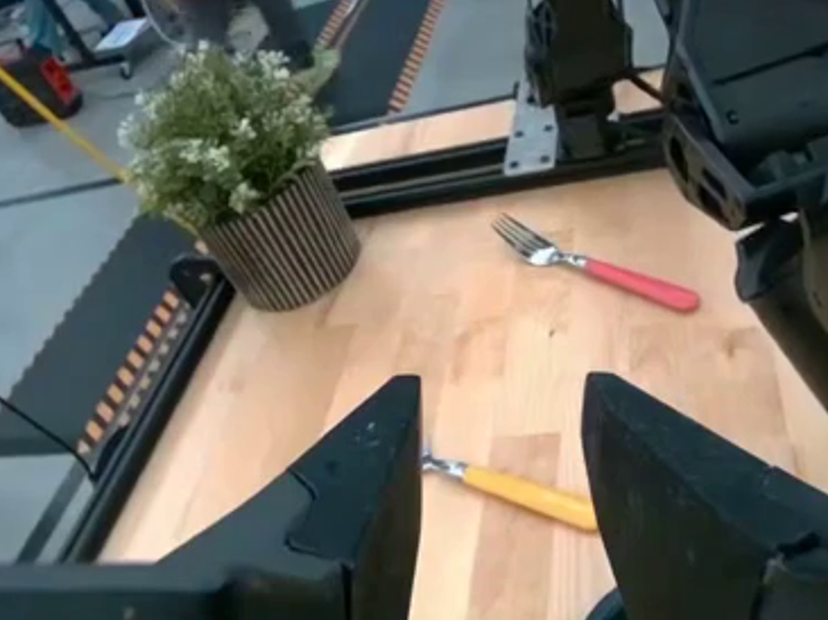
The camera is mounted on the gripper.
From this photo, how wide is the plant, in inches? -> 6.3
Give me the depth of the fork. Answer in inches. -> 25.3
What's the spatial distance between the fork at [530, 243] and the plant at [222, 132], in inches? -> 10.7
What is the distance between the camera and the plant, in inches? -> 22.9
